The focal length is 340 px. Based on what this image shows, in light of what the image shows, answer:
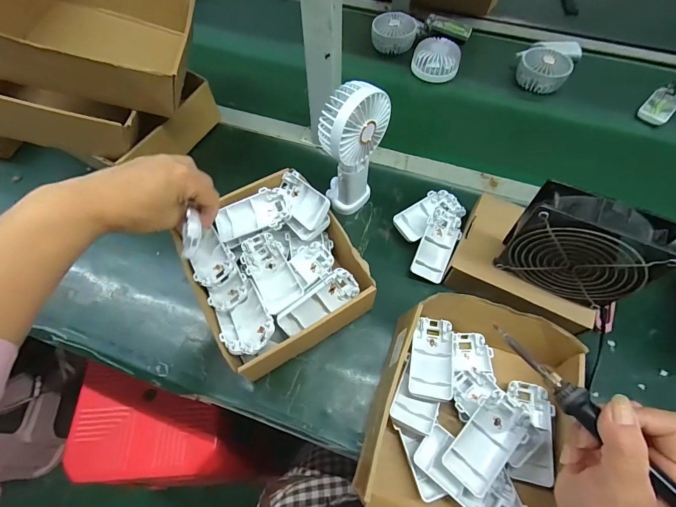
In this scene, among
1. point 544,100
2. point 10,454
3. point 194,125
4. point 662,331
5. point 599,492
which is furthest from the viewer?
point 10,454

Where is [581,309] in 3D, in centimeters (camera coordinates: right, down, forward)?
(27.4, 6.3, 38.3)

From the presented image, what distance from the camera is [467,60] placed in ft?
2.35

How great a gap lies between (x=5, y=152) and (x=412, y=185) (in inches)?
25.54

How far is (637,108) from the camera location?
62.3 centimetres

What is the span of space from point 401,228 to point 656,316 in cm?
33.2

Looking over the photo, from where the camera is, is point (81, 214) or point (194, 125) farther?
point (194, 125)

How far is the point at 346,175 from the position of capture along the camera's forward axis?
17.62 inches

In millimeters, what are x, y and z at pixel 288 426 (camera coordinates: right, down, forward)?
(-54, 190, 374)

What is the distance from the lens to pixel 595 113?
2.104ft

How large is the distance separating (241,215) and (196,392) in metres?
0.22

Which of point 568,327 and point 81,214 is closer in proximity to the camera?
point 81,214

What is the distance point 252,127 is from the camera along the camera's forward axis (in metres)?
0.60

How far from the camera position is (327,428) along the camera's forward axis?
0.38 meters

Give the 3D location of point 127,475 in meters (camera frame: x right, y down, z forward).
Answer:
(-0.360, 0.381, 0.584)

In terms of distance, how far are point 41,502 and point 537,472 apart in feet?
4.10

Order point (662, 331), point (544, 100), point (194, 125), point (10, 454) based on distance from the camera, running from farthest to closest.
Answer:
point (10, 454) > point (544, 100) > point (194, 125) > point (662, 331)

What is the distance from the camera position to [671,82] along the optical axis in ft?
2.08

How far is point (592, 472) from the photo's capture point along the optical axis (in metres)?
0.24

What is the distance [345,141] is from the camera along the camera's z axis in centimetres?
37.0

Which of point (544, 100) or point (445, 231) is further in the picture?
point (544, 100)

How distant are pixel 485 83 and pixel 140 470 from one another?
0.96m

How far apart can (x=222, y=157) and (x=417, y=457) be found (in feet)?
2.08
